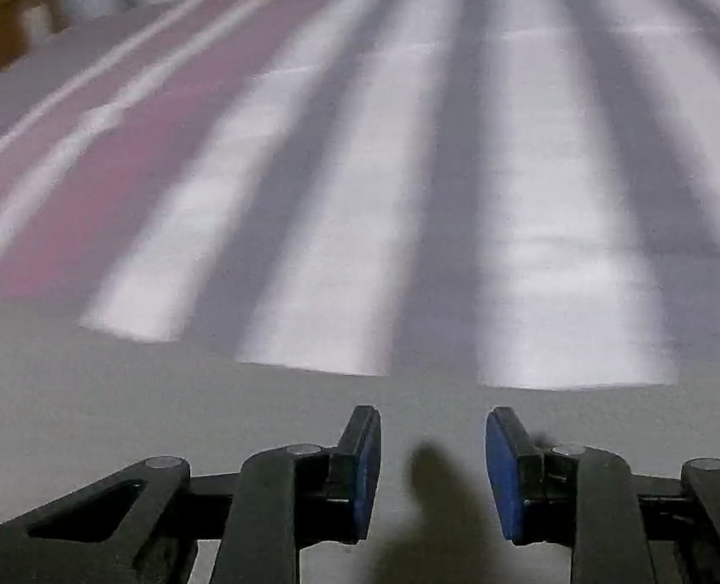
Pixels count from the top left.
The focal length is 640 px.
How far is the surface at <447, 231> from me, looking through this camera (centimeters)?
It's 28.1 cm away.
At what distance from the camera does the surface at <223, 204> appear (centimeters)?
It's about 35.6 cm away.
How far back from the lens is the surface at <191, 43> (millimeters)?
Around 724 mm.
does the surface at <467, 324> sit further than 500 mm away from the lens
No
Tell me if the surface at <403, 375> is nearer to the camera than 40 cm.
Yes
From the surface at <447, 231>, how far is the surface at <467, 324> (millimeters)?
Roughly 63 mm.
